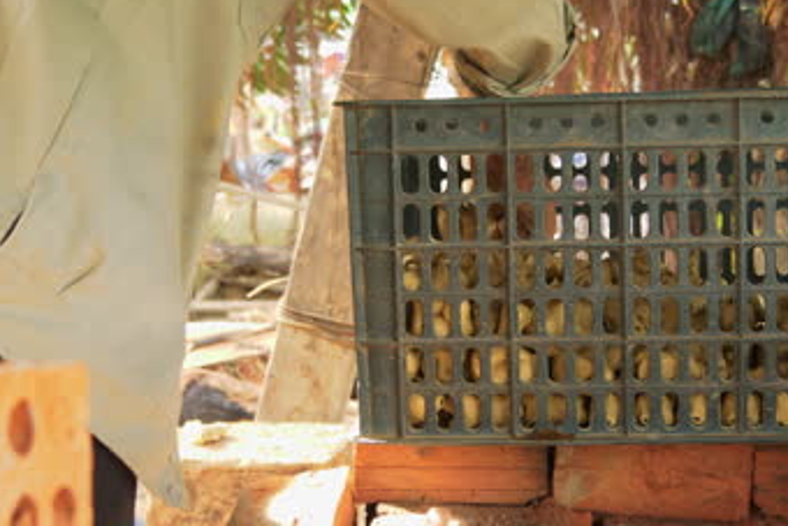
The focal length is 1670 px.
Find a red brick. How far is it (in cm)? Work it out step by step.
Position in the image: (450, 473)
Edge pixels: (358, 473), (548, 476)
Apparent span = sqrt((548 - 358)^2 + (476 - 473)^2) = 190 px
True span: about 20.3 cm
Distance = focal length * true span / apparent span = 1670 * 20.3 / 190 = 178.4 cm
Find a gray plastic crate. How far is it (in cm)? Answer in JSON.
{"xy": [631, 265], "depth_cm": 164.8}
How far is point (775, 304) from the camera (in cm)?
164.7
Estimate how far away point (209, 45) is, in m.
1.470
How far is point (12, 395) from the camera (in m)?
0.881
